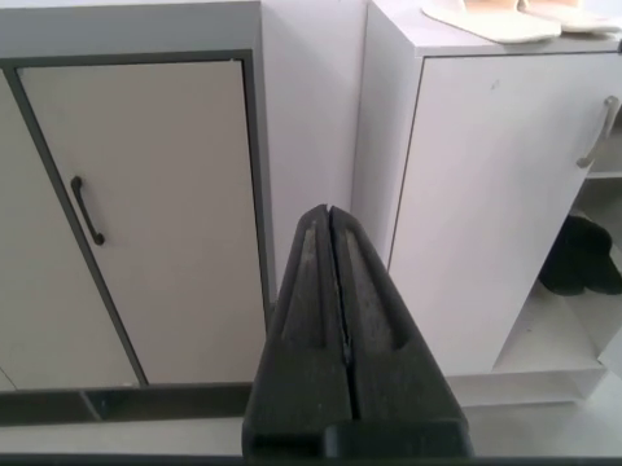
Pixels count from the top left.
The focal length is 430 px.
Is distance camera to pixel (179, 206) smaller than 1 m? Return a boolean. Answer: true
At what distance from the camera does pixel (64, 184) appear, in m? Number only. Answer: 0.451
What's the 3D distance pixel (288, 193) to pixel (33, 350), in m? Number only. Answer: 0.477
